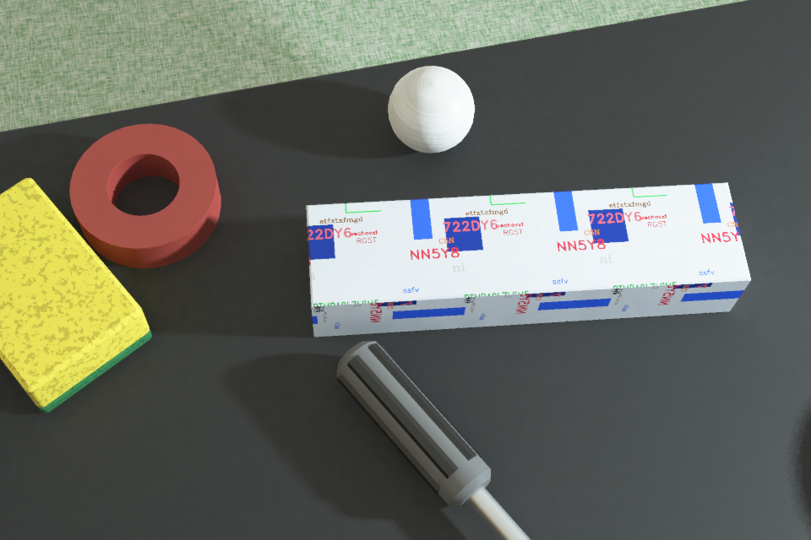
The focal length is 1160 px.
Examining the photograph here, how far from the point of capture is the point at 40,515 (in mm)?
463

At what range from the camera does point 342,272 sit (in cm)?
47.9

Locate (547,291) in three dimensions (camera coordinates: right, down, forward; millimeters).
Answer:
(59, 9, 479)

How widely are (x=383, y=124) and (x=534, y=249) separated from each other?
11.0 centimetres

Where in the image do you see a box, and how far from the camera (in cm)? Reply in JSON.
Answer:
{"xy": [524, 259], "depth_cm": 48.5}

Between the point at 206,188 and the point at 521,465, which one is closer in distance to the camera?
the point at 521,465

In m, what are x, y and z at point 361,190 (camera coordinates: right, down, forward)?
(-0.021, -0.037, 0.536)

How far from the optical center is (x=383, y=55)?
5.606ft

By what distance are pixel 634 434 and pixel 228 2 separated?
4.566 feet

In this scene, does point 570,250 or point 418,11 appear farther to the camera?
point 418,11

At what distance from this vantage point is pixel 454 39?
67.97 inches

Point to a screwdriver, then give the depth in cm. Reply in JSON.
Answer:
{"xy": [421, 434], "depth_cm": 45.9}

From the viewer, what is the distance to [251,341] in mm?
500

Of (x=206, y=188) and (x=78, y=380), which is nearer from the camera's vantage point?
(x=78, y=380)

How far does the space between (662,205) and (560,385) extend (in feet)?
0.293

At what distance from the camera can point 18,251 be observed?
0.484 meters

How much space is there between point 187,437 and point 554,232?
177 millimetres

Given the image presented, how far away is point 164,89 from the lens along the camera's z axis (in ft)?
5.472

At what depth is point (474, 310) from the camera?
1.604 ft
